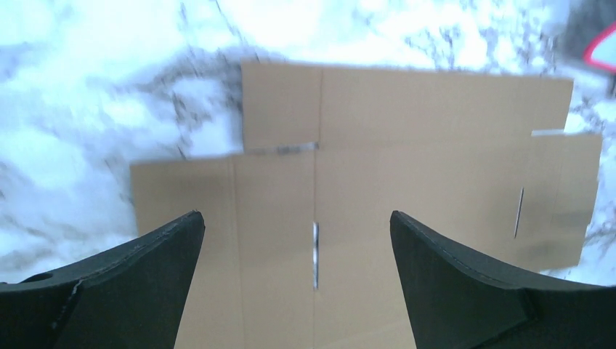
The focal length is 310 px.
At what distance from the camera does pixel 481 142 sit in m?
0.310

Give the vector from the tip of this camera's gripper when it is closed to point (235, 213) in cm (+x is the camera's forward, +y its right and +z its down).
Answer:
(7.6, -4.6, 0.6)

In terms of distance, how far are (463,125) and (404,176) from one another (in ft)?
0.262

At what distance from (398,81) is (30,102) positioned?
24.2cm

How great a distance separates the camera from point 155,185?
200 mm

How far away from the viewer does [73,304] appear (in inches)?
2.61

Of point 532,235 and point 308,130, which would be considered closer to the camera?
point 308,130

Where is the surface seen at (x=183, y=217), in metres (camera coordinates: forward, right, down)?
(0.133, -0.054, 0.016)

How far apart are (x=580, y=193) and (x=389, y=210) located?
30.4 centimetres

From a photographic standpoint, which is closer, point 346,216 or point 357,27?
point 357,27

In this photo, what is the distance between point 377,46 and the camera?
242mm

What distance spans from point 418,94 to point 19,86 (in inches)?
10.51

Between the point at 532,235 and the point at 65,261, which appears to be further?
the point at 532,235

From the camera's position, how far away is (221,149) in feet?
0.694

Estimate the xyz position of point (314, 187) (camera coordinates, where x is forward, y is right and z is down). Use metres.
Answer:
(0.245, 0.002, 0.007)

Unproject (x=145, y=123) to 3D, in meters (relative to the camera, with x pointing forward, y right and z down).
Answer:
(0.190, -0.101, -0.033)

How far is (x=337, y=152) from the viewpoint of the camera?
0.810 ft

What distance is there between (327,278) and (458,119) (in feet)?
0.616

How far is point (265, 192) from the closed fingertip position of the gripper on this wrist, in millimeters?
85

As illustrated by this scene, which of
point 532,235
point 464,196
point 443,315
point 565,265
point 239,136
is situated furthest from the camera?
point 565,265

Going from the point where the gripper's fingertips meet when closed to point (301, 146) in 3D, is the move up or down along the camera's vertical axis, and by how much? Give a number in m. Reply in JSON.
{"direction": "up", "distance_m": 0.042}

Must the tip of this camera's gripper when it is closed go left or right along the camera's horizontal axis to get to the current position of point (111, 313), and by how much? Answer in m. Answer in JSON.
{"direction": "left", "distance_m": 0.044}

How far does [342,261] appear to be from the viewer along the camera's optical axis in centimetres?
27.1

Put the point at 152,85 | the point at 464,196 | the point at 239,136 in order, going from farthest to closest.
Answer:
the point at 464,196, the point at 239,136, the point at 152,85

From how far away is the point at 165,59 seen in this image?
0.616 ft

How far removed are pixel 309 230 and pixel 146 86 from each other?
151 mm

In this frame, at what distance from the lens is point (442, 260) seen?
0.092 m
